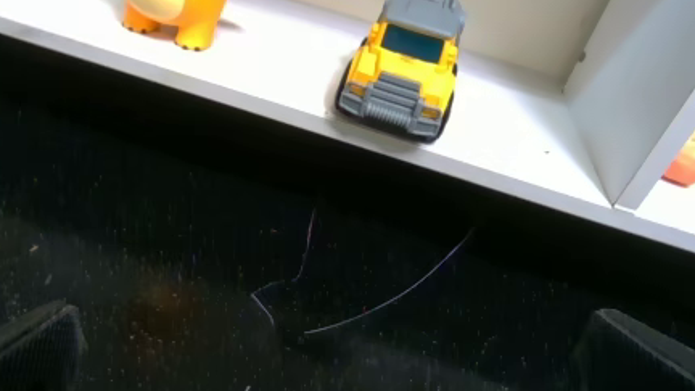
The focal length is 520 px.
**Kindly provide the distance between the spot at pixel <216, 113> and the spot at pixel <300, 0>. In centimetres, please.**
12.6 centimetres

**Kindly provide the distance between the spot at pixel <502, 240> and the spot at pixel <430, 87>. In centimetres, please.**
18.2 centimetres

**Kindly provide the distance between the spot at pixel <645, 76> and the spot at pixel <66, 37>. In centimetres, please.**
34.6 centimetres

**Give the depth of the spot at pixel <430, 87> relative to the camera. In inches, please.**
10.5 inches

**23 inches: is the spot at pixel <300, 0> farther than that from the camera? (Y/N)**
N

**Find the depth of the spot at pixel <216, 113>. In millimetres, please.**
451 millimetres

